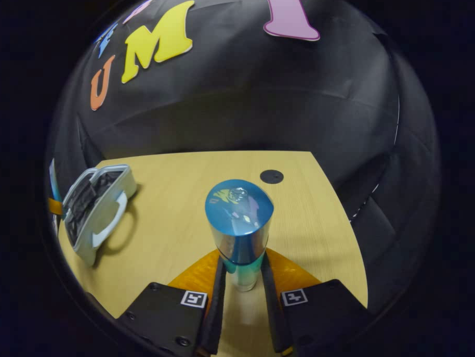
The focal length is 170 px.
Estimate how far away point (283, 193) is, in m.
0.367
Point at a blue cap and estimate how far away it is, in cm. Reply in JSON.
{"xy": [239, 205], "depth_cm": 8.0}
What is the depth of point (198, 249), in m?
0.266
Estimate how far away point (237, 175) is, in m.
0.437
